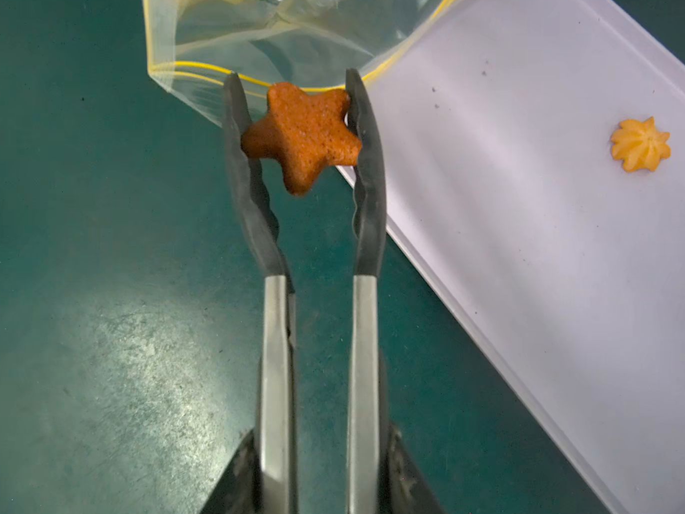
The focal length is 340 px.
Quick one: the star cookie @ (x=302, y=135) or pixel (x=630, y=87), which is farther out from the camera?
Pixel (x=630, y=87) sits farther back.

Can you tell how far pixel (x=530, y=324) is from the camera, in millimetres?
264 millimetres from the camera.

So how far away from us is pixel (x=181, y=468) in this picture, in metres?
Pixel (x=181, y=468) sits about 0.233 metres away.

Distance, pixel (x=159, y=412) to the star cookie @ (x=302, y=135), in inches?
Roughly 9.1 inches in a straight line.

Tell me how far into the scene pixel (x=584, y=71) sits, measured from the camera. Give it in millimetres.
Pixel (x=584, y=71) sits about 315 millimetres away.

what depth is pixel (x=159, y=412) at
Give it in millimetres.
Around 240 millimetres.

